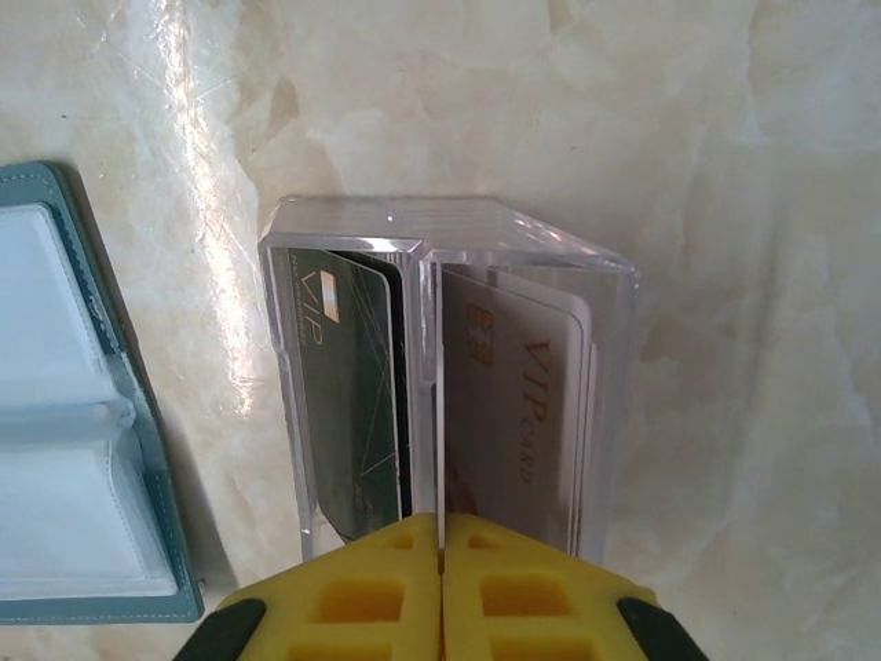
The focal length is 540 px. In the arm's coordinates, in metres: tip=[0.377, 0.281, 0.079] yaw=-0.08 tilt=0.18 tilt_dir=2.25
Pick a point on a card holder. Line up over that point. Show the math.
Card holder: at (81, 455)
Going straight down, the gripper lands at: (471, 384)
Error right in the image ≈ -0.119 m
Error up in the image ≈ -0.023 m
Image right, in the arm's axes = (cos(yaw), sin(yaw)) = (cos(-0.08), sin(-0.08)) = (0.997, -0.080)
Image up, in the arm's axes = (-sin(yaw), cos(yaw)) = (0.080, 0.997)
Move = error right · image right + error up · image up = -0.119 · (0.997, -0.080) + (-0.023) · (0.080, 0.997) = (-0.120, -0.013) m
Goal = tip + move = (0.377, 0.281) + (-0.120, -0.013) = (0.257, 0.268) m
Length of the move = √((-0.120)² + (-0.013)²) = 0.121 m
Lined up before the move (within 0.02 m)? 0.121 ≥ 0.02, so no
